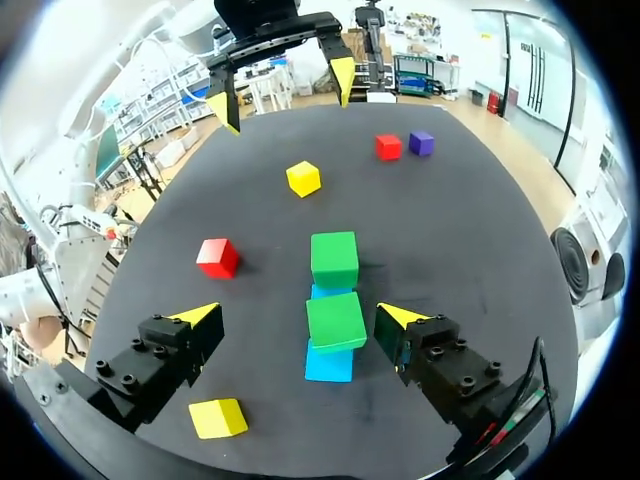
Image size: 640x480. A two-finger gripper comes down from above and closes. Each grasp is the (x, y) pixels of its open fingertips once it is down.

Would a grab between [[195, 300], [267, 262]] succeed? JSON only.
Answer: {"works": false, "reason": "slips"}

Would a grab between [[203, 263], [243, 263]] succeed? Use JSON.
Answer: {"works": true}

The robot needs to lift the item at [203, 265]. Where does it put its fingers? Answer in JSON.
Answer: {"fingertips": [[210, 290], [230, 239]]}

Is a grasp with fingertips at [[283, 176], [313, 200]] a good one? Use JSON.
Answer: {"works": true}

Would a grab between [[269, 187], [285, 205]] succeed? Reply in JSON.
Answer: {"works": false, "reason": "misses"}

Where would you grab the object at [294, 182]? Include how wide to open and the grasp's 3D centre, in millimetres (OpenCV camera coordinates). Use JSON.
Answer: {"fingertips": [[287, 192], [321, 175]], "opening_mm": 54, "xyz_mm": [-1, -64, 272]}

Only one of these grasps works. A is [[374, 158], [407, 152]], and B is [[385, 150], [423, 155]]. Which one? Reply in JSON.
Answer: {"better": "A", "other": "finger_hits_object"}

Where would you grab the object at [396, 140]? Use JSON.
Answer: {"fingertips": [[368, 149], [406, 153]]}

